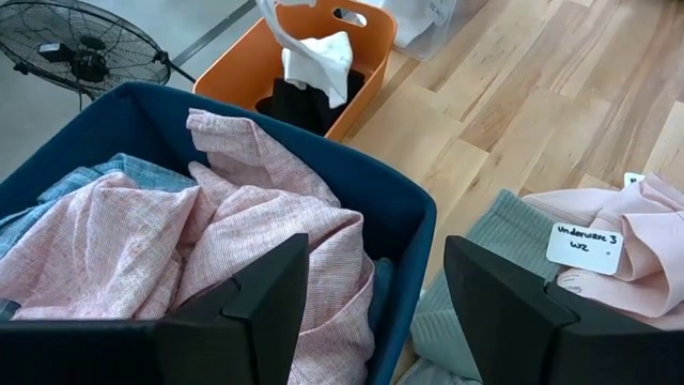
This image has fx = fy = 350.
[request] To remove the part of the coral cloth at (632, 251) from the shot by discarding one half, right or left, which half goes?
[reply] right
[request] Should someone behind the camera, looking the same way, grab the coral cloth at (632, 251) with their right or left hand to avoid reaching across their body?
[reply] right
